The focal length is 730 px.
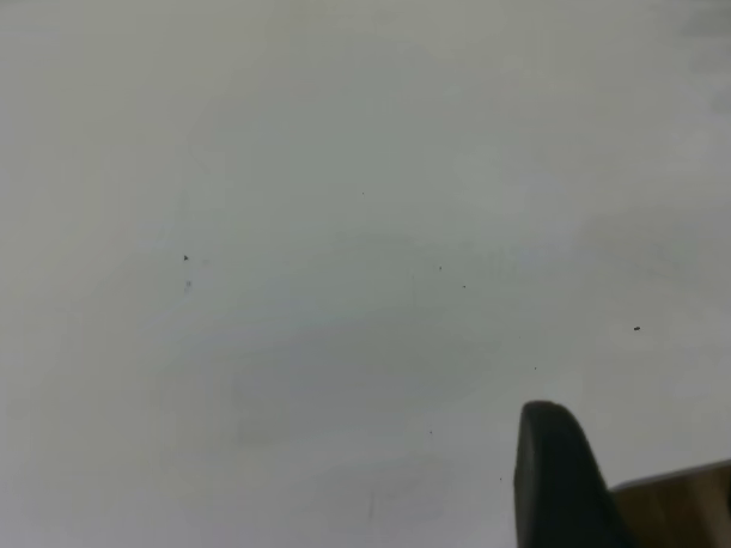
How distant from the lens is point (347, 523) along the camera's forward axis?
40.5cm

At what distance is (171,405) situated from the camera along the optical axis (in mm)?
445

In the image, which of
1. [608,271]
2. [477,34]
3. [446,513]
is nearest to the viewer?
[446,513]

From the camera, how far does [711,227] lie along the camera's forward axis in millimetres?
475

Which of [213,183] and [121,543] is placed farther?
[213,183]

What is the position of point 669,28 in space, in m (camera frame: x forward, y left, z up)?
(0.559, -0.229, 0.186)

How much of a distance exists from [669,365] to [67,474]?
358 millimetres

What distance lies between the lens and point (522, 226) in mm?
485

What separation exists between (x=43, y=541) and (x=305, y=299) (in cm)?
20.3

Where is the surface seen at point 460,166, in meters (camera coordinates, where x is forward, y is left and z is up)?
(0.511, -0.066, 0.075)

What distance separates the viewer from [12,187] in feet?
1.739

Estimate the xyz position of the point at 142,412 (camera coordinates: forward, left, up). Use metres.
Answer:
(0.444, 0.134, -0.083)

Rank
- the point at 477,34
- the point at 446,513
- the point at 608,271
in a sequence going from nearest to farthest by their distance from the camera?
the point at 446,513
the point at 608,271
the point at 477,34

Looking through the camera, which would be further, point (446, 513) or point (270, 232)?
point (270, 232)

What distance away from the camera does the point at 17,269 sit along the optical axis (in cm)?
49.7

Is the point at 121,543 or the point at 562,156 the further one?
the point at 562,156

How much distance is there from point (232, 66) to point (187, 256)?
168 mm

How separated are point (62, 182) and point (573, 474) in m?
0.502

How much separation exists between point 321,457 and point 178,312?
5.30 inches

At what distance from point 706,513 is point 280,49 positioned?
433mm

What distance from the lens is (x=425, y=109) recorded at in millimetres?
538

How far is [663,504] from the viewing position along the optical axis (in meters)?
0.401

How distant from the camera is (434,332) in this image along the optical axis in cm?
45.4
